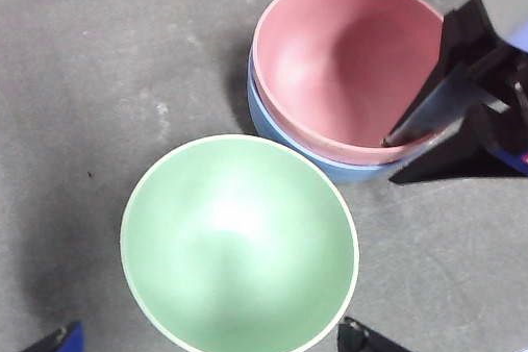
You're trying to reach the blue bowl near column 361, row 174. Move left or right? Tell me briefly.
Going by the photo, right.
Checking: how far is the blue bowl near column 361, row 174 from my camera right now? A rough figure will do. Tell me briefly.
34 cm.
